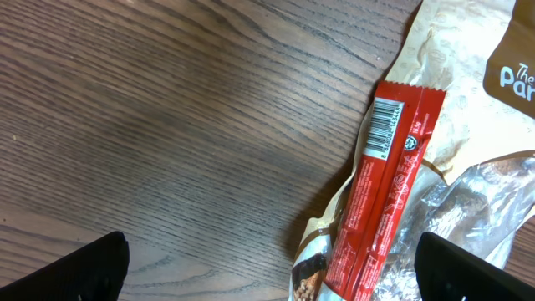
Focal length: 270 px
(1) how far left or right do the fingers have to go to be in line with the red bar wrapper at column 399, row 132
Measure in centimetres. Roughly is fine.
Solution: Something like 7 cm right.
(2) State whether the barcode appears left or right of the gripper.
Solution: Right, judging by the image.
(3) Tool tip moves 8 cm along its heading. Still short of the red bar wrapper at column 399, row 132 afterwards?
Solution: no
(4) the depth at the barcode? Measure in centimetres. Roughly is fine.
Solution: Maybe 15 cm.
